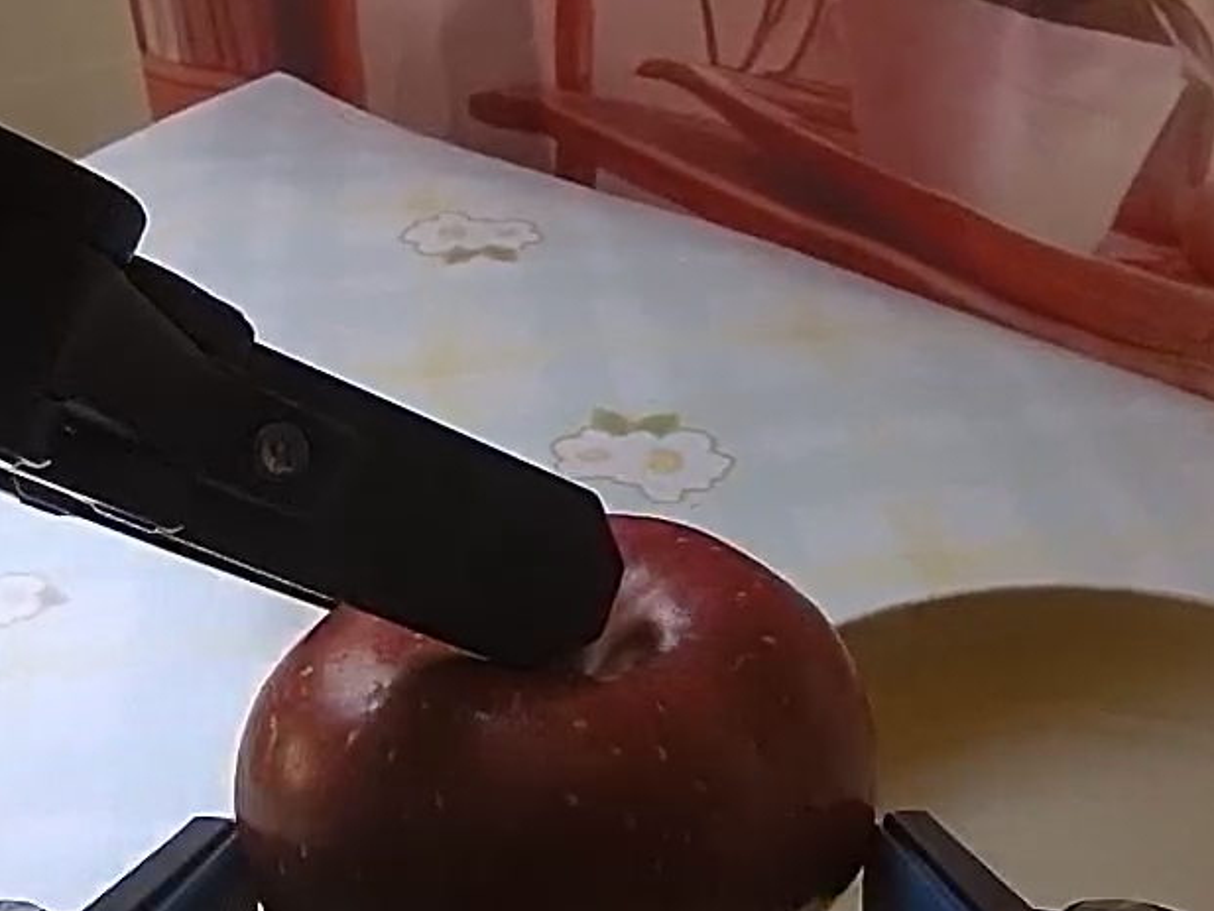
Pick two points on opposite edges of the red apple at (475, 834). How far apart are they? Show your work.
Physical span ≈ 5.7 cm
Opposite edges: (263, 904), (867, 707)
Apparent span = √((867 - 263)² + (904 - 707)²) = 635 px
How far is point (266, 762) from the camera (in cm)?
12.6
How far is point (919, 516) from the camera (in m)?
0.353
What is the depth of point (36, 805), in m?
0.292
